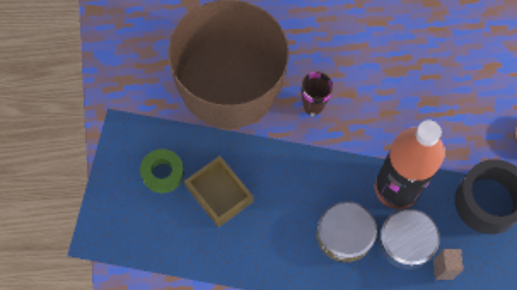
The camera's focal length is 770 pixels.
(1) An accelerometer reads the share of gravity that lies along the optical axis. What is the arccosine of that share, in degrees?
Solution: approx. 23 degrees
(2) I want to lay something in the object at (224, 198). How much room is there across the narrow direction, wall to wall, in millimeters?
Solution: approx. 54 millimeters
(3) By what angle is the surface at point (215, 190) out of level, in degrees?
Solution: approx. 0 degrees
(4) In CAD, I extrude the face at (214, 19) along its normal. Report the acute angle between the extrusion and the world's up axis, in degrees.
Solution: approx. 85 degrees
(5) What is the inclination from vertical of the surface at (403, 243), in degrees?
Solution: approx. 90 degrees
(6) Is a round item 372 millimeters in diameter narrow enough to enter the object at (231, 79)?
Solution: no
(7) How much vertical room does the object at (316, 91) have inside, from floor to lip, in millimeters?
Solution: approx. 64 millimeters
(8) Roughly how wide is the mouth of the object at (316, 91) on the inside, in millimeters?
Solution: approx. 42 millimeters
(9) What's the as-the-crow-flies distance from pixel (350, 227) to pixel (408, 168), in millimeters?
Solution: approx. 139 millimeters
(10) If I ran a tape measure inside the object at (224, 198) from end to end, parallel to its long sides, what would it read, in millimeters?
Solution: approx. 71 millimeters
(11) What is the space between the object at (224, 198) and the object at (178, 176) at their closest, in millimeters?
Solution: approx. 8 millimeters
